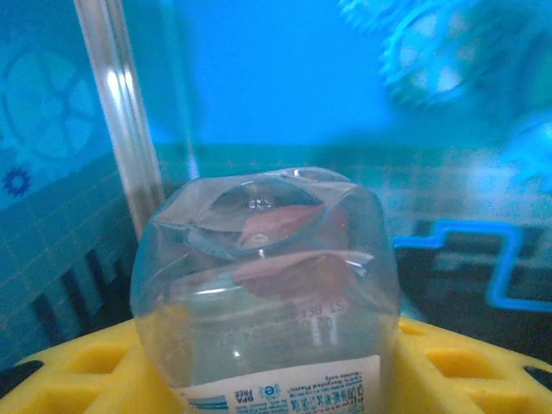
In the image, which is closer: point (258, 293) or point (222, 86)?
point (258, 293)

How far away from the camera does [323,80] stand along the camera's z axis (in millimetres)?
424

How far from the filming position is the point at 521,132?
41.1 centimetres

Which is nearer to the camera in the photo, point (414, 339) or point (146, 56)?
point (414, 339)

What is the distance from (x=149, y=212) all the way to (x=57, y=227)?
0.159m

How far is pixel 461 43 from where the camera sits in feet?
1.242

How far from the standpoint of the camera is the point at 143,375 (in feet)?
0.202

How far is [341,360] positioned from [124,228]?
0.503 meters

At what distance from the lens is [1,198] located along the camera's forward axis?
1.046 ft

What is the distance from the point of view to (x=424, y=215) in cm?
48.4

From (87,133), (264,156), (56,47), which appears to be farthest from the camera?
(264,156)

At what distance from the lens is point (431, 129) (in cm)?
42.9

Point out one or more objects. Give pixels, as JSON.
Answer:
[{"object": "clear plastic bottle", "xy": [268, 285]}]

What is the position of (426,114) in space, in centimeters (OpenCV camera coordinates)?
(19.0, -11.6, 42.1)

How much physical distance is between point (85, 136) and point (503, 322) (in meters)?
0.683

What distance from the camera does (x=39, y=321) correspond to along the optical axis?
1.207 feet

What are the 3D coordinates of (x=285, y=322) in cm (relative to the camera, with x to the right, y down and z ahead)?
(0.2, 2.3, 6.7)

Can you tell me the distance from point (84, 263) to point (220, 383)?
43.7cm
